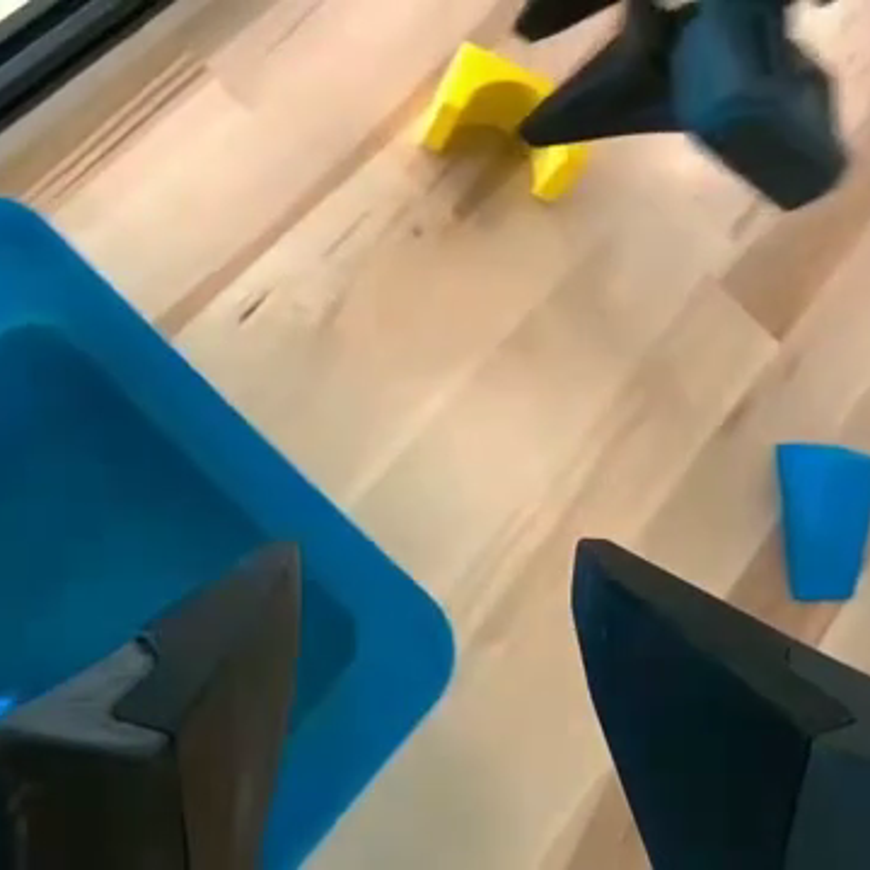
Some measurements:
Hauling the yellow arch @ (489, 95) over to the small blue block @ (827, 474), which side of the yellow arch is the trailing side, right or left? Left.
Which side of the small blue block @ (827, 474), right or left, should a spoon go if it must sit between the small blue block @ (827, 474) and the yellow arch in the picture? Left.
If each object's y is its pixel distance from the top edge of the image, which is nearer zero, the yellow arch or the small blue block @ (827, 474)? The yellow arch.
